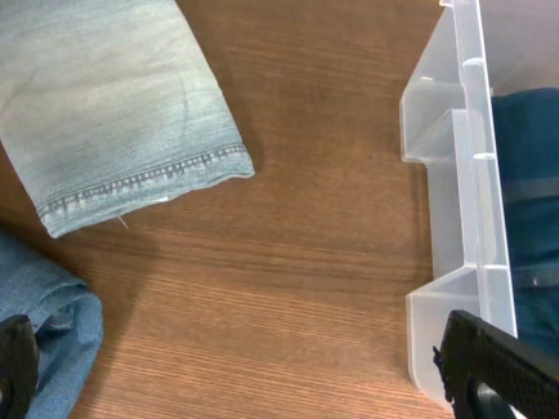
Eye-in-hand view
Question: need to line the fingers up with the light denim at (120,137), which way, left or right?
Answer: left

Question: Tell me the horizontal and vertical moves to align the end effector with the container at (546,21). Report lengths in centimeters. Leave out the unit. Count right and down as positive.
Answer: (20.4, -5.1)

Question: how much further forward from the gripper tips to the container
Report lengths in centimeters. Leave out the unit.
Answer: 22.9

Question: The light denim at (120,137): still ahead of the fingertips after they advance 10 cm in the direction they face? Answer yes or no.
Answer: yes

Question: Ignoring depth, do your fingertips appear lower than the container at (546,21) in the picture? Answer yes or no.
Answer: yes

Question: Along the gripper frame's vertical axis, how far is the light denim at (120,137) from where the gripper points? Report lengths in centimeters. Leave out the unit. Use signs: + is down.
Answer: 2.5

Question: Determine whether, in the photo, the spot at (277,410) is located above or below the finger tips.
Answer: below

